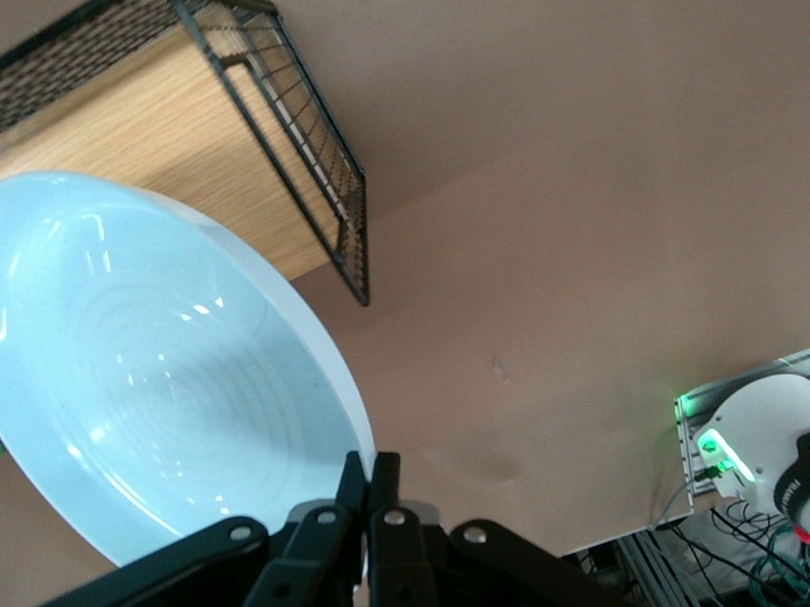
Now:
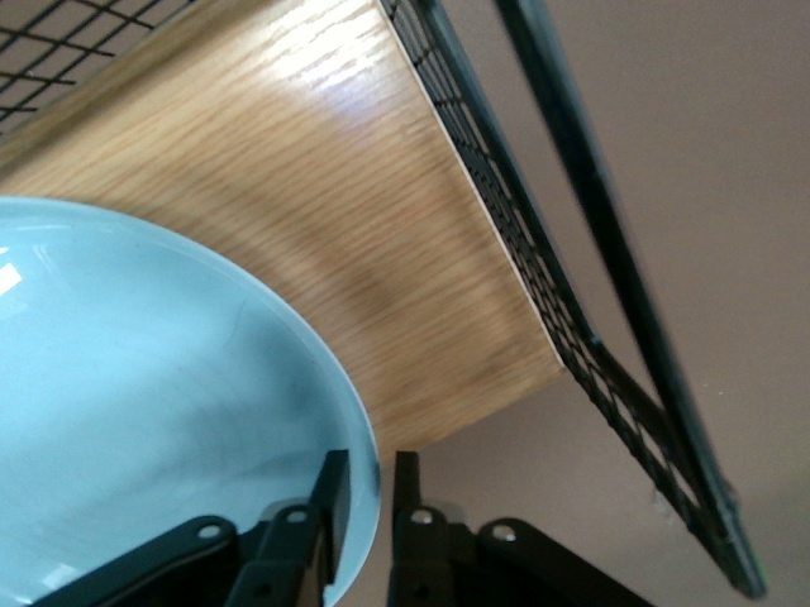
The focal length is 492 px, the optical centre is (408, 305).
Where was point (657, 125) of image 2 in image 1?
[483, 95]
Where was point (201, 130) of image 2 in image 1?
[158, 104]
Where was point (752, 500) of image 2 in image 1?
[563, 369]
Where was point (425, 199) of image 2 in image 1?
[275, 145]
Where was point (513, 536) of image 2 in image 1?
on the gripper
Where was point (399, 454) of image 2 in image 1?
on the gripper
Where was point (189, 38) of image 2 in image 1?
[150, 59]
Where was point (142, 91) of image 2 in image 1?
[127, 83]
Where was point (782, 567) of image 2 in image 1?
[586, 418]
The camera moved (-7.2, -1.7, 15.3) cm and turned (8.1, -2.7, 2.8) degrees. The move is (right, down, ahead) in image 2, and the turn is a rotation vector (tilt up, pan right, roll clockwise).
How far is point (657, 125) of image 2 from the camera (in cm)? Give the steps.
Match in image 1: (483, 95)
Lens distortion: small
Corrected for the turn = (483, 95) rotated by (-8.1, 2.7, -2.8) degrees = (494, 168)
Parallax in x = 494 - 657 = -163 px
Pixels from centre = 494 - 408 = 86 px
Depth = (focal length · move right - pixels from centre · move ahead) / parallax = (492 · (-7.2) - 86 · 15.3) / (-163) = (-3542.4 - 1315.8) / (-163) = -4858.2 / (-163) = 29.8 cm
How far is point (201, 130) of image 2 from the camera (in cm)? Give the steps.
Match in image 1: (158, 104)
Lens distortion: small
Corrected for the turn = (158, 104) rotated by (-8.1, 2.7, -2.8) degrees = (189, 196)
Parallax in y = 196 - 130 = 66 px
Pixels from centre = 196 - 305 = -109 px
Depth = (focal length · move down - pixels from centre · move ahead) / parallax = (492 · (-1.7) - (-109) · 15.3) / 66 = (-836.4 - (-1667.7)) / 66 = 831.3 / 66 = 12.6 cm
